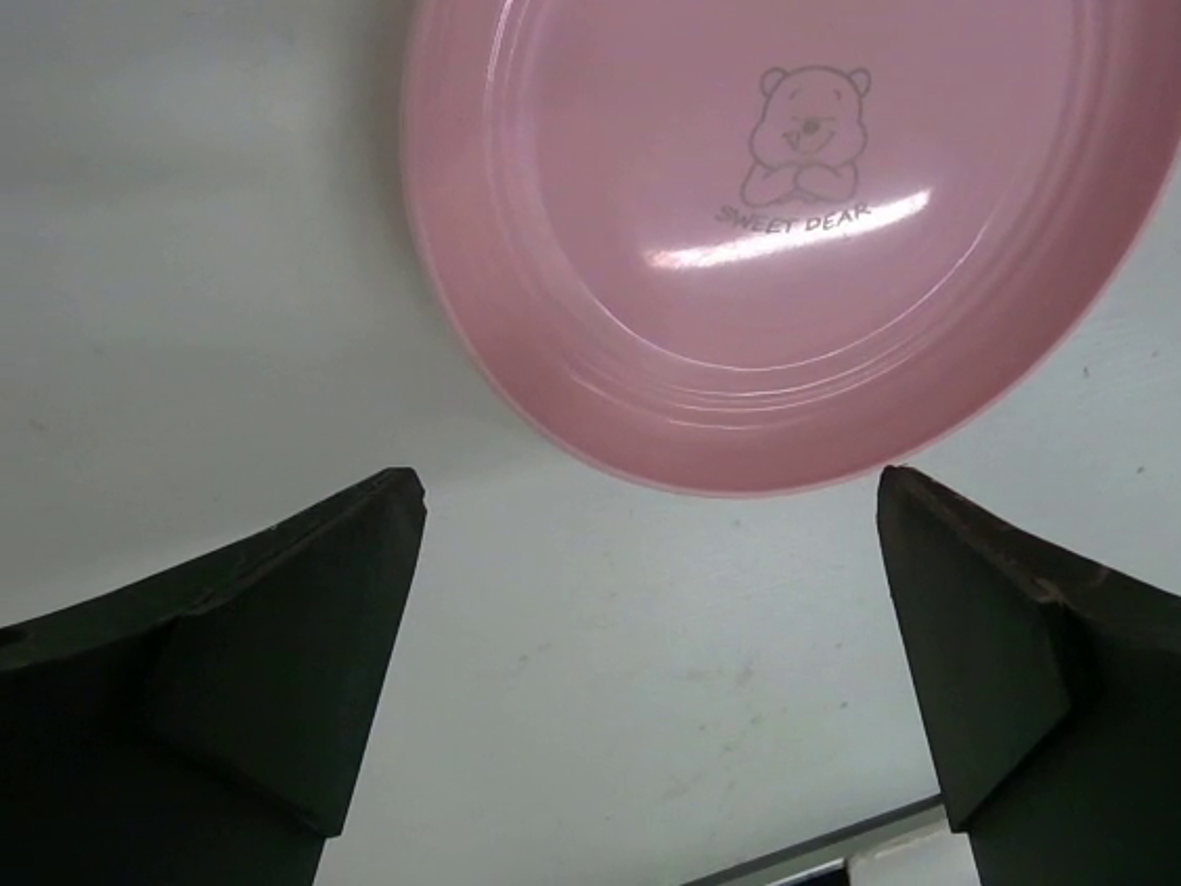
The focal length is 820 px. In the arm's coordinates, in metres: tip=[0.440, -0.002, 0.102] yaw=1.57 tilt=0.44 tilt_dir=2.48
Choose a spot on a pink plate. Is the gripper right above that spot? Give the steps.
Pink plate: at (780, 162)
Spot straight below the gripper: (573, 314)
Offset right in the picture: about 0.057 m
Offset up in the picture: about 0.034 m
Picture right, in the arm's axes = (cos(yaw), sin(yaw)) = (cos(1.57), sin(1.57)) = (0.001, 1.000)
Picture up, in the arm's axes = (-sin(yaw), cos(yaw)) = (-1.000, 0.001)
Move = offset right * picture right + offset up * picture up = 0.057 * (0.001, 1.000) + 0.034 * (-1.000, 0.001) = (-0.034, 0.057) m
Target = tip + move = (0.440, -0.002) + (-0.034, 0.057) = (0.406, 0.055) m
Distance to move = sqrt((-0.034)^2 + 0.057^2) = 0.066 m
Lined up (within 0.02 m)? 0.066 >= 0.02, so no
